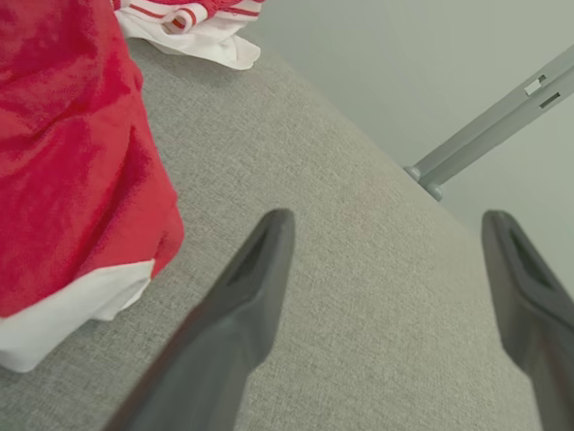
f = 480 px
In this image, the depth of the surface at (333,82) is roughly 26.9 in.
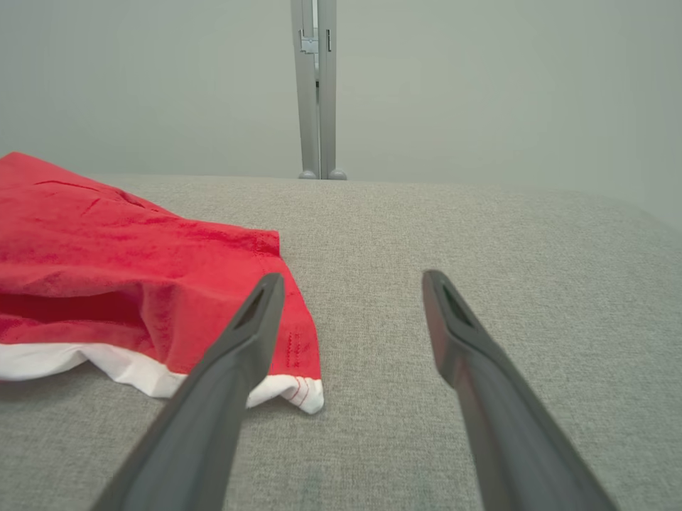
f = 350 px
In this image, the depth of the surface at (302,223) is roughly 12.1 in.
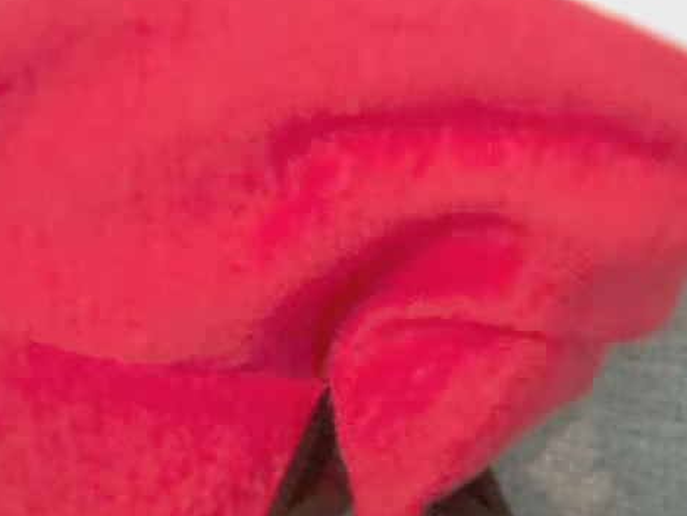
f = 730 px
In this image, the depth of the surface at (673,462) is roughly 3.5 in.
